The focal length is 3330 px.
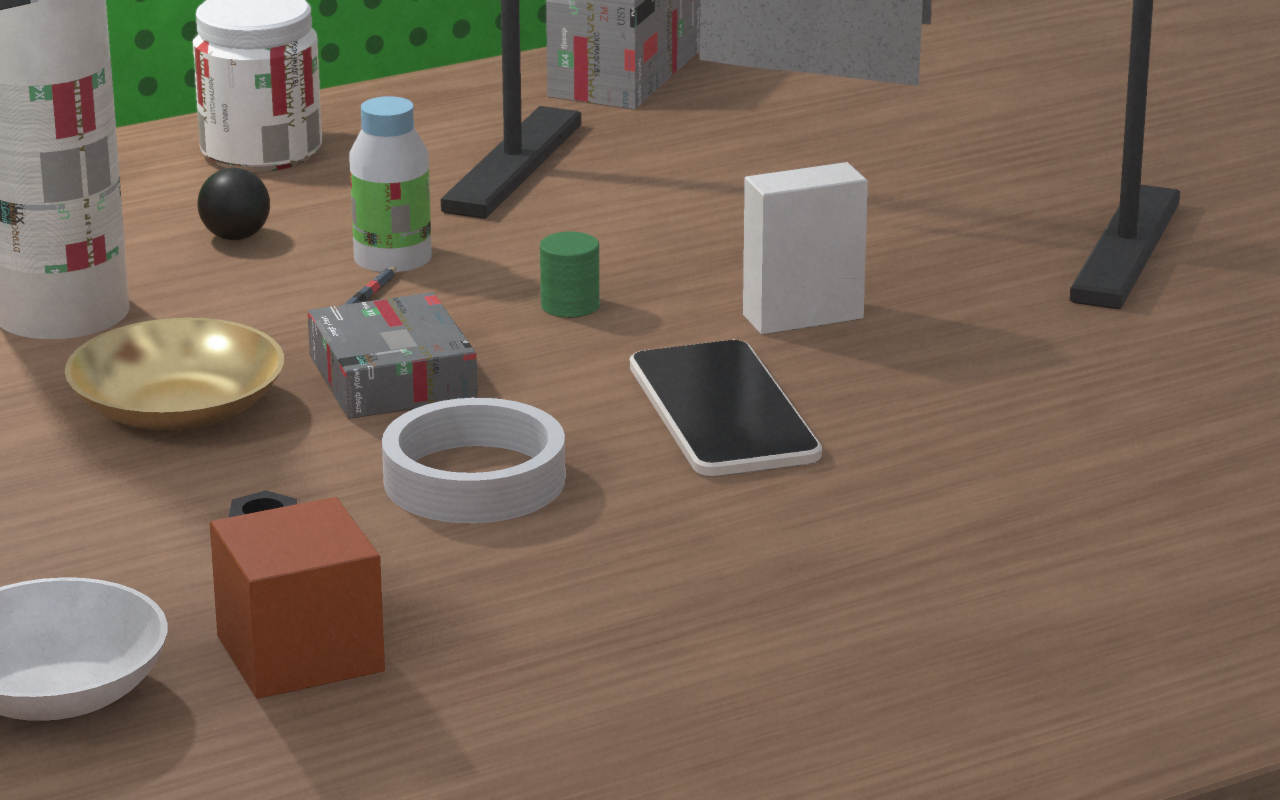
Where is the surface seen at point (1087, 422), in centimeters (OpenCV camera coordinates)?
(23.6, 1.2, 175.6)

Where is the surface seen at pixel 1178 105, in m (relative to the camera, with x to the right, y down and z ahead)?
(0.350, -0.191, 2.165)

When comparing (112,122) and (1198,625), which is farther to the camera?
(112,122)

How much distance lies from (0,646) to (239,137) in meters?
0.589

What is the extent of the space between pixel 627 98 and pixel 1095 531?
618 mm

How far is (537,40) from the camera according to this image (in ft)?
8.770

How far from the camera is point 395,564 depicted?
63.79 inches

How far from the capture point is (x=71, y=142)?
5.920ft

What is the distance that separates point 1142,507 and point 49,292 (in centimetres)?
61.2

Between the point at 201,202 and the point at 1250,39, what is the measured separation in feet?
2.486

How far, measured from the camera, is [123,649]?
5.024 feet

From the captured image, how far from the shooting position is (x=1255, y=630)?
5.122 ft

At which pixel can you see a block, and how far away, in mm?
[297,596], 1494 mm

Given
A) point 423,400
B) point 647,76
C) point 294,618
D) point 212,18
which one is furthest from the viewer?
point 647,76

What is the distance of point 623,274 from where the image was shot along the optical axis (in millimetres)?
1928

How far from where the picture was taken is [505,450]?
1.728 metres

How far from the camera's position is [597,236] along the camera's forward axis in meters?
1.977

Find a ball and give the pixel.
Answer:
(233,203)

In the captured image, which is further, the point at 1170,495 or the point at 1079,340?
the point at 1079,340
